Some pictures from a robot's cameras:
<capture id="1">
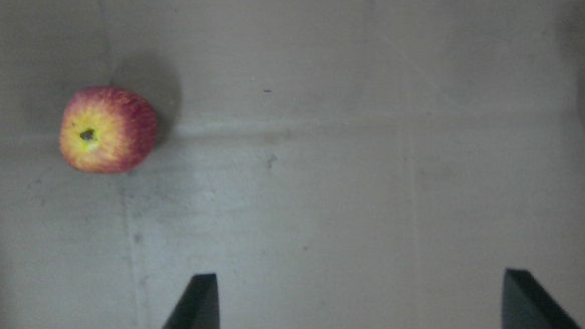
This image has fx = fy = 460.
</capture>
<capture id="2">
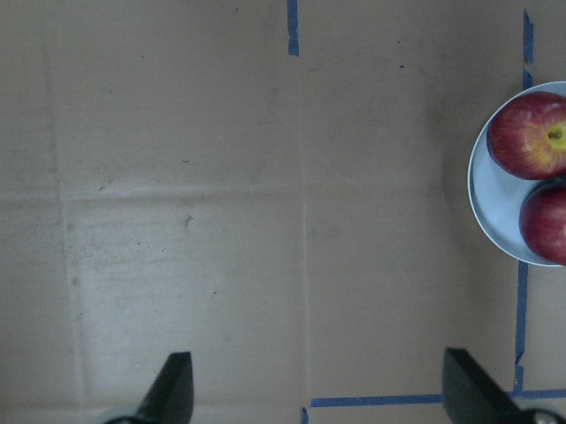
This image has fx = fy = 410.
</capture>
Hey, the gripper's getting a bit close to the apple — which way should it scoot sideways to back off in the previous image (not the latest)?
right
